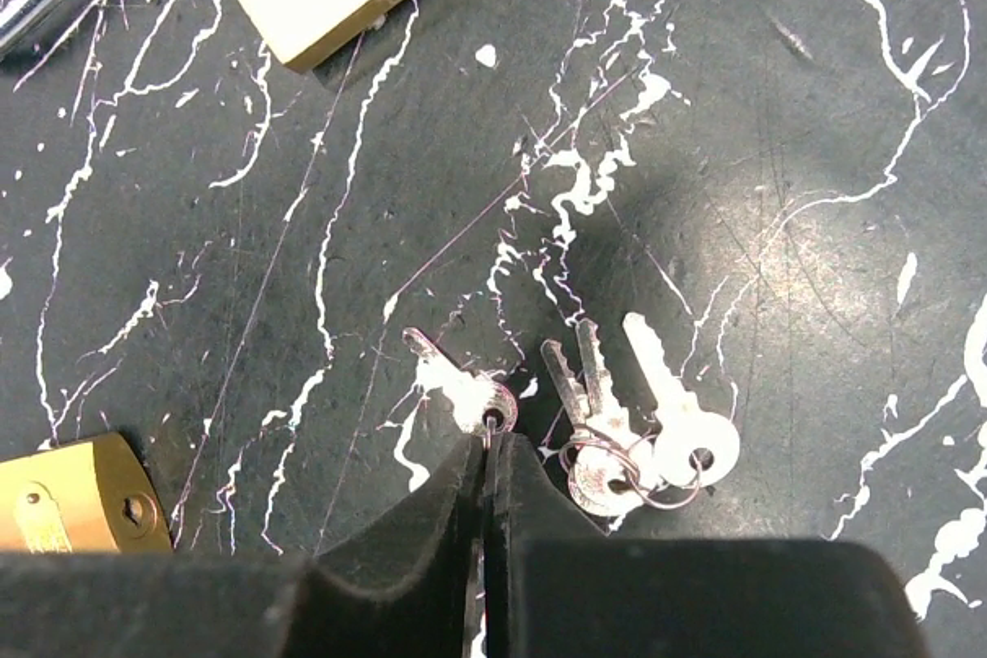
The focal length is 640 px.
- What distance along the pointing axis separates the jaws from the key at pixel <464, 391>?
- roughly 15 millimeters
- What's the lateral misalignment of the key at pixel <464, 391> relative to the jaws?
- left by 6 millimeters
